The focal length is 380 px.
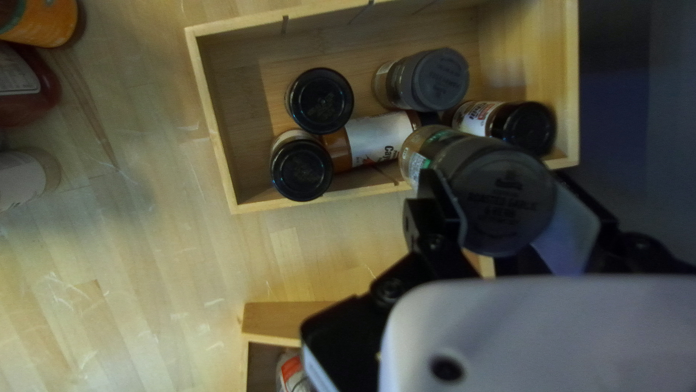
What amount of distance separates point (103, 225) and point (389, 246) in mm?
285

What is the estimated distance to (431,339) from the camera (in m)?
0.078

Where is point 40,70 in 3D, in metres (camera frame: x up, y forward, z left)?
(0.097, 0.308, 0.242)

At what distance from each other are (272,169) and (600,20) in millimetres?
408

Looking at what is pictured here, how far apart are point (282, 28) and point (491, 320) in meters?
0.285

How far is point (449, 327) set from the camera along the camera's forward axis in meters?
0.080

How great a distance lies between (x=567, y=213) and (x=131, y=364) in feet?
1.414

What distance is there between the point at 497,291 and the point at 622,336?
24mm

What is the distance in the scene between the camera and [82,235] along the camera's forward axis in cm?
35.7

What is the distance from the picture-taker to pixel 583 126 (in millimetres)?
471

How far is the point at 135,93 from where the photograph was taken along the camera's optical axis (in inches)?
13.31

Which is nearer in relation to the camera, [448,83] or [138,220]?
[448,83]

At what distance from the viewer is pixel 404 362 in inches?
2.96

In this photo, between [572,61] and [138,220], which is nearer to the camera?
[572,61]

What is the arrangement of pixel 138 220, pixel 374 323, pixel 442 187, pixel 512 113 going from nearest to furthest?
pixel 374 323 < pixel 442 187 < pixel 512 113 < pixel 138 220

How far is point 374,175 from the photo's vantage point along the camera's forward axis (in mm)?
331

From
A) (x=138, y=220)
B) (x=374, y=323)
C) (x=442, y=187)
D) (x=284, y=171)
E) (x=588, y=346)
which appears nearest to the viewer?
(x=588, y=346)

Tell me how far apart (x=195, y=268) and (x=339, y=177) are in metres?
0.177

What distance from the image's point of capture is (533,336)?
0.074 meters

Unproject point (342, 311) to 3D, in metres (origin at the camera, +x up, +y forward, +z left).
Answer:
(-0.035, 0.108, -0.001)

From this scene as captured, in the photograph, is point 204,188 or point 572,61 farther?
point 204,188

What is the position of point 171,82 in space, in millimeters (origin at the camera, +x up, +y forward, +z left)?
(97, 342, 152)

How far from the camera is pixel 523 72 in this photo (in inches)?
12.54
